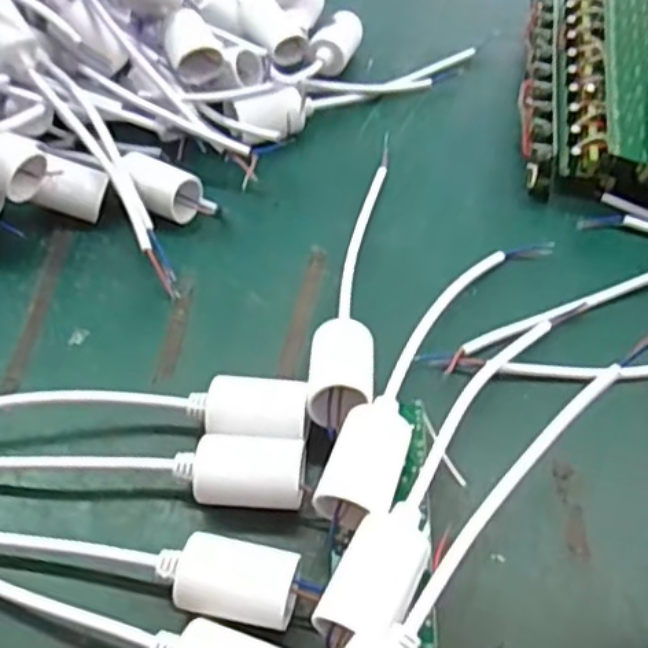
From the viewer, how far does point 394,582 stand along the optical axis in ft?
0.897

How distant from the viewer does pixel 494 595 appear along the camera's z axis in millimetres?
310

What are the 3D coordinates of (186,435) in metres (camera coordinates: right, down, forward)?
(-0.061, 0.049, 0.345)

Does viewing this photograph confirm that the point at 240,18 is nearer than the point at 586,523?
No

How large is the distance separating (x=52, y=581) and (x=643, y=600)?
0.236 metres

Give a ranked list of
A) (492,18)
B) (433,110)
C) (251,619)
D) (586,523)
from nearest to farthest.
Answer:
(251,619) < (586,523) < (433,110) < (492,18)

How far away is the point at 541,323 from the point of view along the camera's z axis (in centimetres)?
38.3

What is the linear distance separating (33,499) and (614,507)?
250mm

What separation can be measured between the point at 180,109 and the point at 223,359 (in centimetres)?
16.0

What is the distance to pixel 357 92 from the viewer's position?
0.502 m

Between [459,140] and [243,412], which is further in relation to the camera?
[459,140]

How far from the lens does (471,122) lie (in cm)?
49.5

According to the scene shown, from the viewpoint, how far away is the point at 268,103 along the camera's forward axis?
465mm

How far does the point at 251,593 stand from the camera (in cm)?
28.5

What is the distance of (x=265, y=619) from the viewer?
0.284 metres

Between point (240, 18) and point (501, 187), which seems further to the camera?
point (240, 18)

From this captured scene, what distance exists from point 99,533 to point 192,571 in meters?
0.061

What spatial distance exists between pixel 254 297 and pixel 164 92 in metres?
0.140

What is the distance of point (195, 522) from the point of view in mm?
332

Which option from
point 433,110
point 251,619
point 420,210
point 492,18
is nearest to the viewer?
point 251,619

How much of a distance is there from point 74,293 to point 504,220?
242 mm

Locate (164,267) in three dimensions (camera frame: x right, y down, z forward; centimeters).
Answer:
(-8.4, -3.0, 41.1)

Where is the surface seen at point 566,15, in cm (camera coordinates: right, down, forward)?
(17.1, -21.7, 53.0)
